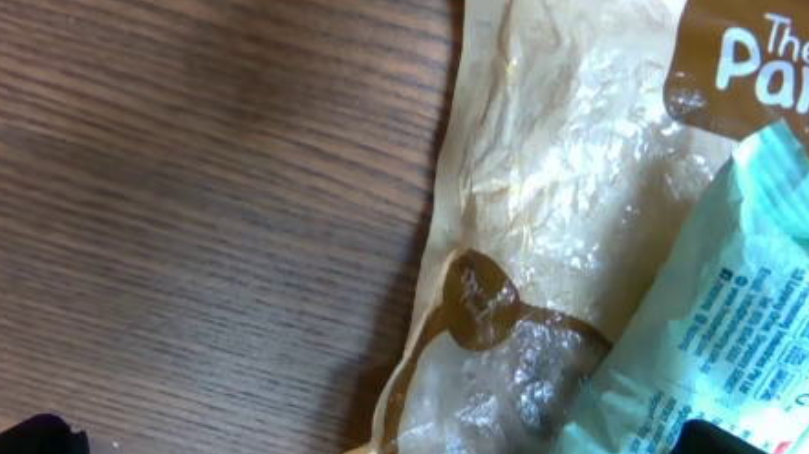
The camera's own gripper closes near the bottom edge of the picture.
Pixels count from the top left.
1. In the wrist view, how should the gripper be shifted to sit in line with the teal packet near (x=791, y=310)?
2.7 inches right and 0.9 inches up should do it.
2. How much does the wrist need to advance for the fingertips to be even with the teal packet near (x=791, y=310)?
0.3 inches in the pointing direction.
